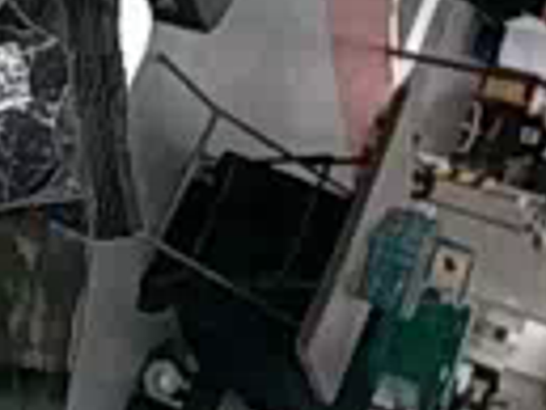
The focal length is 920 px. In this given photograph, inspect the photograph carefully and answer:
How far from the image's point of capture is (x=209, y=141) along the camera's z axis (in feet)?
11.089

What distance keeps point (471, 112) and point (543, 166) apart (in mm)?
768

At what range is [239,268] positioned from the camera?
3.015 m

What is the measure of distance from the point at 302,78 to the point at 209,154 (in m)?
1.178

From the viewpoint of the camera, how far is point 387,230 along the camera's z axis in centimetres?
279.7

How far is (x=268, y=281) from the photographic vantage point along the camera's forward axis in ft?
9.617

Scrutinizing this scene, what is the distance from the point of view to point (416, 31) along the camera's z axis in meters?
6.665

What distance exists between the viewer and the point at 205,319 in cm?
322.1

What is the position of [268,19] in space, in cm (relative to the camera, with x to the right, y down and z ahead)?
(-2.8, -74.4, 367.8)

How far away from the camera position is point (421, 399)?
11.970 ft

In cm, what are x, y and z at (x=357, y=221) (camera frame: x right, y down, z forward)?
(20.7, 4.1, 252.0)

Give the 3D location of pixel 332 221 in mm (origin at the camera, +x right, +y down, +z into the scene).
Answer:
(168, 49, 2980)

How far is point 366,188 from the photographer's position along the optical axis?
8.382ft

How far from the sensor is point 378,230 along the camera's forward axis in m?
2.780
